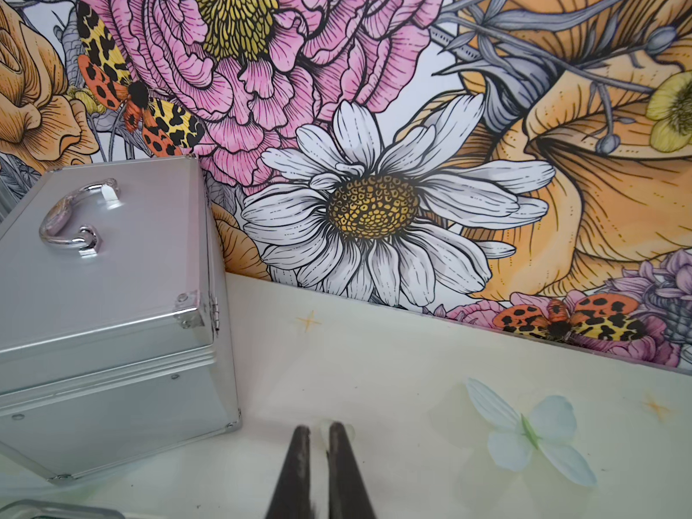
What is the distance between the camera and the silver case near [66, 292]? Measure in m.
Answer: 0.166 metres
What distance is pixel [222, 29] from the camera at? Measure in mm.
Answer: 263 millimetres
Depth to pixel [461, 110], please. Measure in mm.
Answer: 271 millimetres
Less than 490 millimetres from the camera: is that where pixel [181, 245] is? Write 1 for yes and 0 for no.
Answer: 1
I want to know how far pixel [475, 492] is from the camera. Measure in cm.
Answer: 25.5 centimetres
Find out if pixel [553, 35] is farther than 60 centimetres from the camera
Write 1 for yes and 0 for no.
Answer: 0
